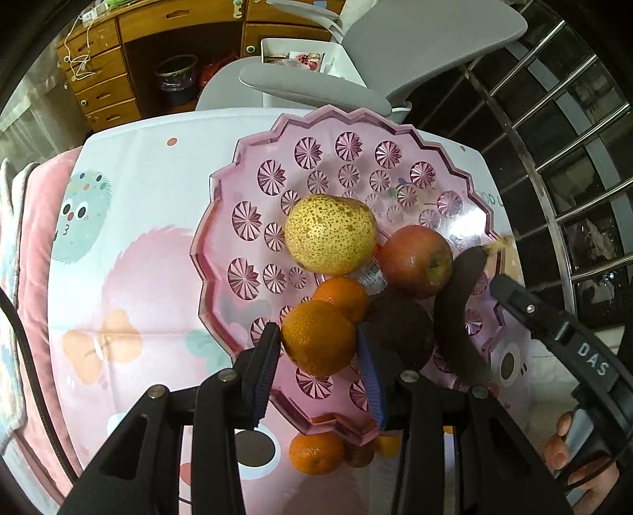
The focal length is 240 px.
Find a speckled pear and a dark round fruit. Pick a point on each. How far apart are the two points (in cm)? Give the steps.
Speckled pear: at (330, 234), depth ≈ 15.7 cm
Dark round fruit: at (404, 329), depth ≈ 14.8 cm
Gap across the image ≈ 7.8 cm
Depth gap = 15.7 − 14.8 = 0.9 cm
Straight-line distance = √(gap across the image² + depth gap²) = √(7.8² + 0.9²) = 7.9 cm
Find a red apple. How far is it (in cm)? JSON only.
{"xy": [415, 262], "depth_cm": 18.0}
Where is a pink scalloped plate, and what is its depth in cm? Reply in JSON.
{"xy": [222, 238], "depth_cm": 14.9}
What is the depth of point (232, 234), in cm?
15.7
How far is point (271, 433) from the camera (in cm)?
17.5
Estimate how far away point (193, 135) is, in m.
0.223
